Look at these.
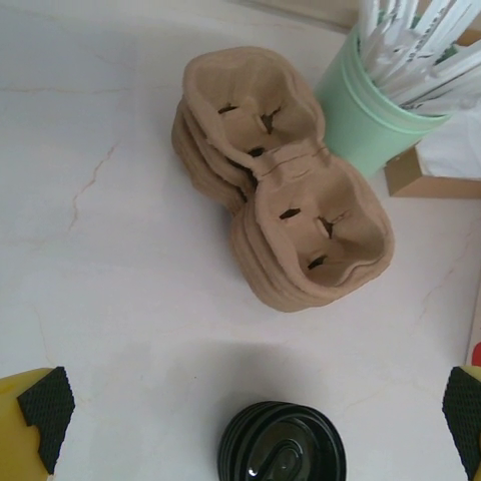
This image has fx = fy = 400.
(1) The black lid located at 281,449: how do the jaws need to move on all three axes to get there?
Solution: 2.2 cm to the right, 20.8 cm down, 13.6 cm forward
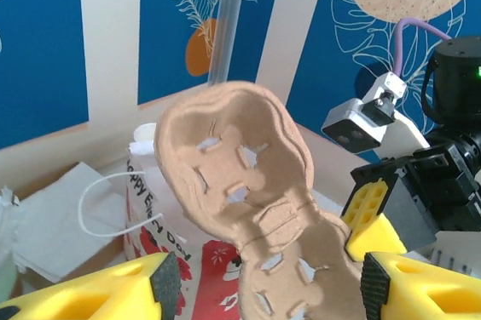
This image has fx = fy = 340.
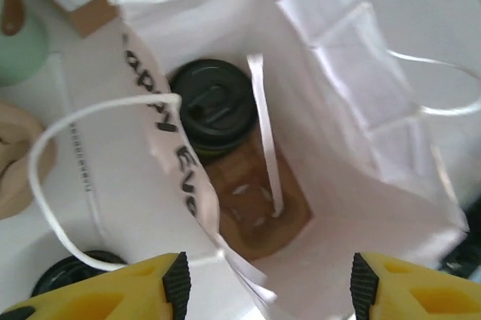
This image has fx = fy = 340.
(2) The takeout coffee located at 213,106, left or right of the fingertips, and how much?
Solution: 4.8 cm to the left
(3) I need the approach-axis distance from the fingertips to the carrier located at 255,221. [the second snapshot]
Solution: ~11.1 cm
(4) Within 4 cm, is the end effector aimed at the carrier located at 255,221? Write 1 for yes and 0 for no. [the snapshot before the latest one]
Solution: 0
